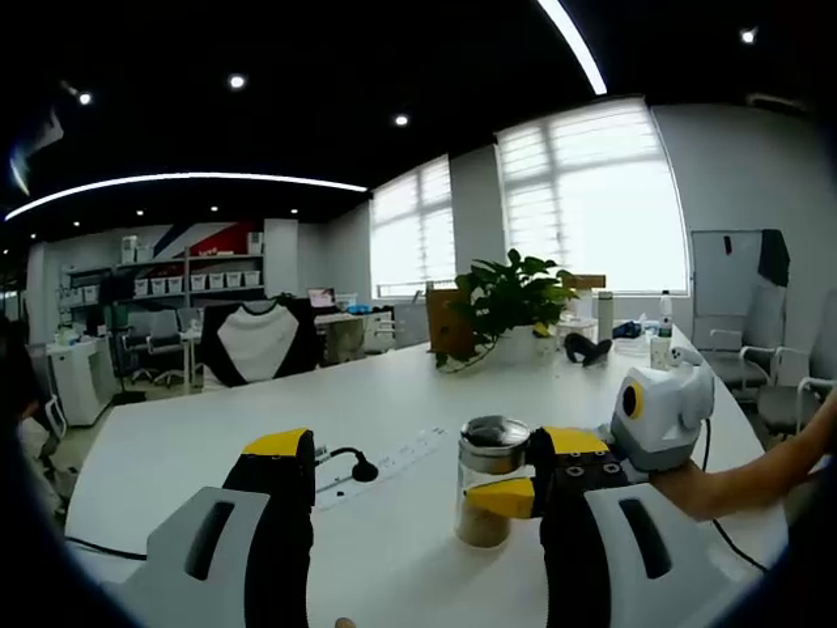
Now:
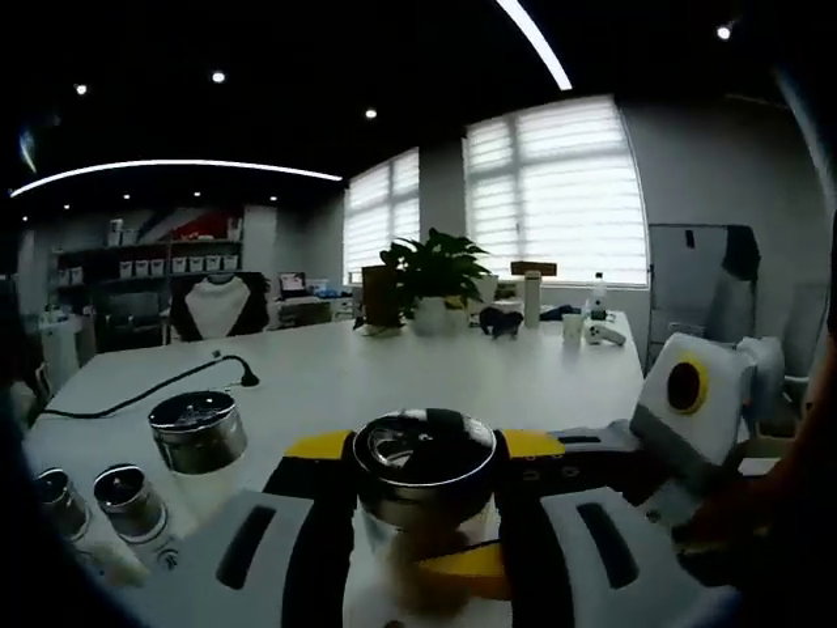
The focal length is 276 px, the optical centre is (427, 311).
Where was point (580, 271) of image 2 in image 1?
[621, 279]
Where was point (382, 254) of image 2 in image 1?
[458, 277]
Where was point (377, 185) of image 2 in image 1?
[404, 194]
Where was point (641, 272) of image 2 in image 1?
[681, 279]
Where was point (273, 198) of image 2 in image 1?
[295, 210]
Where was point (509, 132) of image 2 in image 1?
[542, 138]
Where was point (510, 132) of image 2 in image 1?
[544, 138]
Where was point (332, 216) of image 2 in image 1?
[357, 228]
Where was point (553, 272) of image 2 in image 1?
[602, 284]
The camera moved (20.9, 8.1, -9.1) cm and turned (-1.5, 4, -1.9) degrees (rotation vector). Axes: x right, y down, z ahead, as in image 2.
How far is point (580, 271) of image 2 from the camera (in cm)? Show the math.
Same point in image 1: (621, 279)
Lens distortion: too large to triangulate
Depth by eye ≈ 202.1 cm
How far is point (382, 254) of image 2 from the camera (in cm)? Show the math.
Same point in image 1: (458, 277)
Lens distortion: small
Without the rotation = (458, 277) rotated by (1.5, -4, 1.9) degrees = (440, 271)
Shift in x = 440 − 382 = 58 px
Pixels from centre = 440 − 427 = 13 px
Depth = (focal length × move right − pixels from centre × move ahead) ÷ shift = (276 × 20.9 − 13 × (-9.1)) ÷ 58 = (5768.4 − (-118.3)) ÷ 58 = 5886.7 ÷ 58 = 101.5 cm
